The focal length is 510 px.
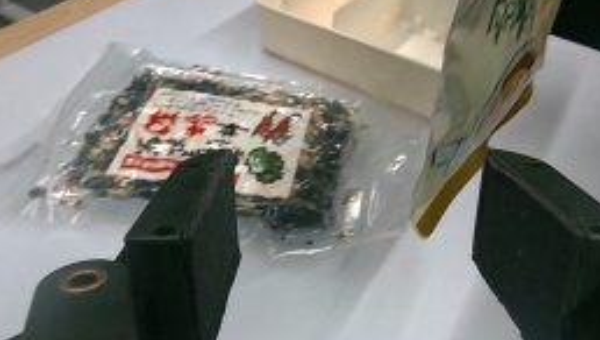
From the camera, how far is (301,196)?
323 millimetres

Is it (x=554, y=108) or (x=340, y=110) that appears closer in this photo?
(x=340, y=110)

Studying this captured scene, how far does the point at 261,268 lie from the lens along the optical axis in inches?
11.88

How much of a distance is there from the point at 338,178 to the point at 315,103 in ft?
0.276

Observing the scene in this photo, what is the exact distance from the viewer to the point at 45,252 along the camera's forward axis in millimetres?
302

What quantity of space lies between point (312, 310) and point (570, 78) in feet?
1.198

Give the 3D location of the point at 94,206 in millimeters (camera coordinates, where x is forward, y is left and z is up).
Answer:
(317, 127, -23)

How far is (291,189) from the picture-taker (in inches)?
12.86

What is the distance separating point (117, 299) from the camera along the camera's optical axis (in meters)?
0.070

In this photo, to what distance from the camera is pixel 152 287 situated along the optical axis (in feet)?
0.260

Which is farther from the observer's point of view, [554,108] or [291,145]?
[554,108]

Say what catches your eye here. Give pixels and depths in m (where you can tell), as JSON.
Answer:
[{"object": "white divided tray", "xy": [356, 3], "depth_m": 0.437}, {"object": "pouch", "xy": [489, 61]}]

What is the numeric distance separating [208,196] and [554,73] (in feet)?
1.589

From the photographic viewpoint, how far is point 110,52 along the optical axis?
1.434 ft

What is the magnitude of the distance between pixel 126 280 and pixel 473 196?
320mm

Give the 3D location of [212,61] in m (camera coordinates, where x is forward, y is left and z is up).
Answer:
(0.461, 0.076, 0.095)

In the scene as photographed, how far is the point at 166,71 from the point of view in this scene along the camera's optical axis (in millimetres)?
422

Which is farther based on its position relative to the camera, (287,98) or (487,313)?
(287,98)
